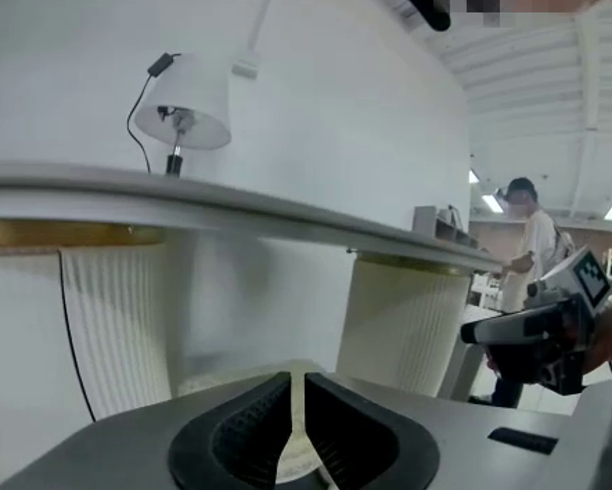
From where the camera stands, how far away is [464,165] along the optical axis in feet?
5.093

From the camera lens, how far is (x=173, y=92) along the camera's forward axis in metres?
0.318

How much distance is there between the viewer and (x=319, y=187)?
2.567 feet

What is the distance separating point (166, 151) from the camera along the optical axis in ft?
1.660

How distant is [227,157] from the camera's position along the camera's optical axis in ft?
1.992

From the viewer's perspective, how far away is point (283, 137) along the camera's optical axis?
69.7 centimetres

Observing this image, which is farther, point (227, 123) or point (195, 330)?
point (195, 330)

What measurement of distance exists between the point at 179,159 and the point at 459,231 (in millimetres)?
1557

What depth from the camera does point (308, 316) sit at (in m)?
0.817

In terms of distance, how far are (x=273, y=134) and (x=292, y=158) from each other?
0.104m

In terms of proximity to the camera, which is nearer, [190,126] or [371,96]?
[190,126]

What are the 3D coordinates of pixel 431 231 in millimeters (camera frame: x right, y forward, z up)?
(671, 1047, 83)

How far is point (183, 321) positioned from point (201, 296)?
10.0 centimetres

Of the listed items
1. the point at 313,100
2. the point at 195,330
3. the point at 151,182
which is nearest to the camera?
the point at 151,182

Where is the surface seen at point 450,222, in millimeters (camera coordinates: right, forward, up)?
(951, 1249, 170)

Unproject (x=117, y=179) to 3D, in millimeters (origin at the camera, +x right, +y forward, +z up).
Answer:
(-102, 89, 40)

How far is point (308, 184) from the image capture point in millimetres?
757

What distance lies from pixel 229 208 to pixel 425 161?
1.397 meters

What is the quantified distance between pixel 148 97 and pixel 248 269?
1.753 feet

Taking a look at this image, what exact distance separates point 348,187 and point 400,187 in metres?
0.378

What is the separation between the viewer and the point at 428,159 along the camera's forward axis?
1.197m

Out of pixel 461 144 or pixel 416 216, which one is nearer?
pixel 416 216

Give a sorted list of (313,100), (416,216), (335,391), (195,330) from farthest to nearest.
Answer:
(416,216), (313,100), (195,330), (335,391)
